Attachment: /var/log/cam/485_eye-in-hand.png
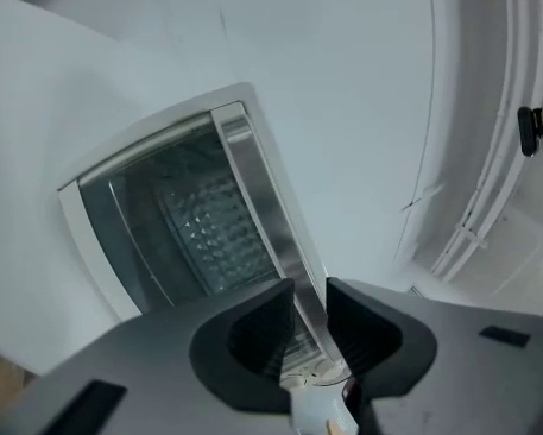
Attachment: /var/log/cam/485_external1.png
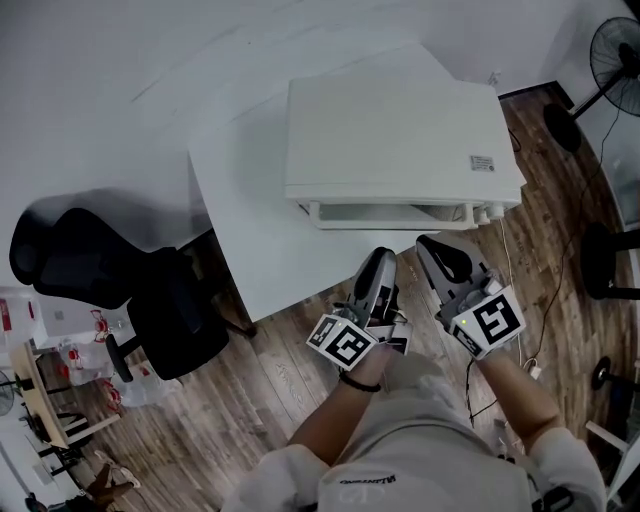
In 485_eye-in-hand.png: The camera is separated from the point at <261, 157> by 16.7 cm.
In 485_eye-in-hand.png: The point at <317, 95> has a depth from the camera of 55.4 cm.
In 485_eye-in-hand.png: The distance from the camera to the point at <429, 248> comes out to 208.0 cm.
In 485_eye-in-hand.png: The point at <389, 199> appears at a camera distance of 106.5 cm.
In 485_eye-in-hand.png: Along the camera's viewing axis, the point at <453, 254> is 145.8 cm out.
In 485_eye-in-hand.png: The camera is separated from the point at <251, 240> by 44.5 cm.
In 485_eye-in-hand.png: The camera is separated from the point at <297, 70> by 48.5 cm.
